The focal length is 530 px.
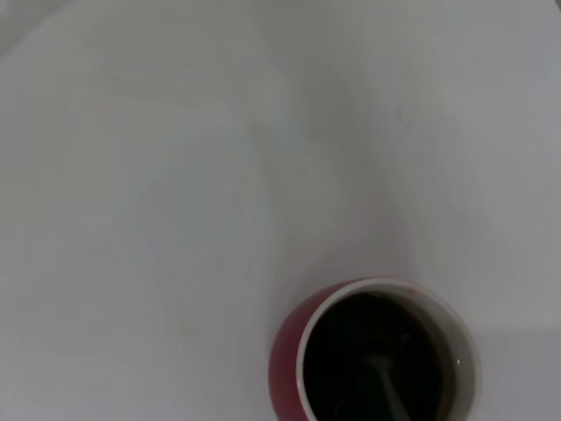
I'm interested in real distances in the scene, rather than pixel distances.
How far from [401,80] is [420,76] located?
1.4 cm

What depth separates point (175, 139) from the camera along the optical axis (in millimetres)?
337

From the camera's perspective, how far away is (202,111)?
345 mm

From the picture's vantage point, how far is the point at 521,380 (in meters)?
0.314

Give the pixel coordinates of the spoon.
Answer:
(386, 386)

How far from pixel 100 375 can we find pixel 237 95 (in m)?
0.190

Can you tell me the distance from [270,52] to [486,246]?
192 millimetres

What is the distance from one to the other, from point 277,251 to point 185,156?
8.4 cm

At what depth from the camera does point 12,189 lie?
1.037ft

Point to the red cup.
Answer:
(289, 369)

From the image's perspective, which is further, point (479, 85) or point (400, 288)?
point (479, 85)

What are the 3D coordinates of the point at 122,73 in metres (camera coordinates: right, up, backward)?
(-0.107, 0.090, -0.348)

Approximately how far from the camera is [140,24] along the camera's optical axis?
36.1cm

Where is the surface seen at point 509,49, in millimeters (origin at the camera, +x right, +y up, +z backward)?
(161, 117, -386)

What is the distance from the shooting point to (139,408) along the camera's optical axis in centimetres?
28.7

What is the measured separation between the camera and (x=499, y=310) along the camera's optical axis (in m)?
0.326

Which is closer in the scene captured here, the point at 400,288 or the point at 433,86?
the point at 400,288

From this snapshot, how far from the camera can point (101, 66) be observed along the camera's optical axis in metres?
0.348
